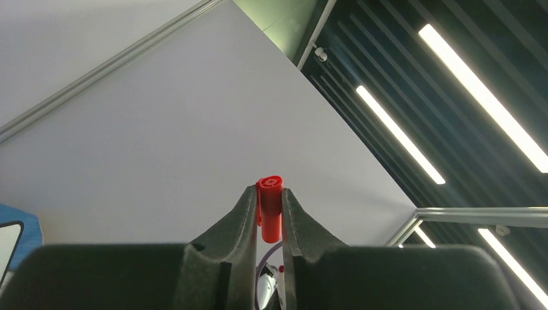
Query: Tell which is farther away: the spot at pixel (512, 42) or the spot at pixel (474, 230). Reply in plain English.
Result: The spot at pixel (474, 230) is more distant.
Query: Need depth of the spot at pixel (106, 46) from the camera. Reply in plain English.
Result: Maybe 2.7 ft.
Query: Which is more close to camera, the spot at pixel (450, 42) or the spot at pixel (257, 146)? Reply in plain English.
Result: Closer: the spot at pixel (257, 146)
